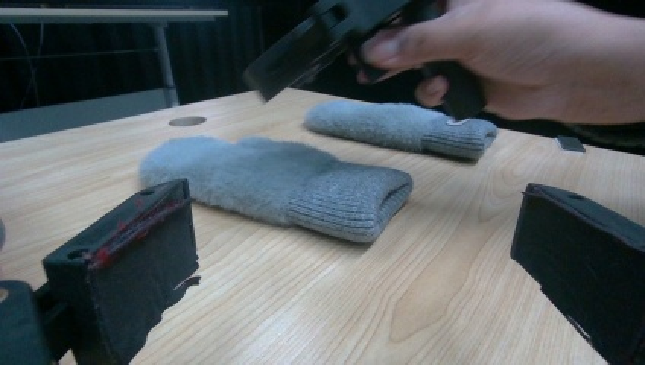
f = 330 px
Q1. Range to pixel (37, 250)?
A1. 20.8cm.

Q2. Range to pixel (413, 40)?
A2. 18.2cm.

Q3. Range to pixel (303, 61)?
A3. 19.4cm.

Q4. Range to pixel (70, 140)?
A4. 38.7cm.

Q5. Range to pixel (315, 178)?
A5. 23.6cm.

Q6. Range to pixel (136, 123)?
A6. 44.7cm.

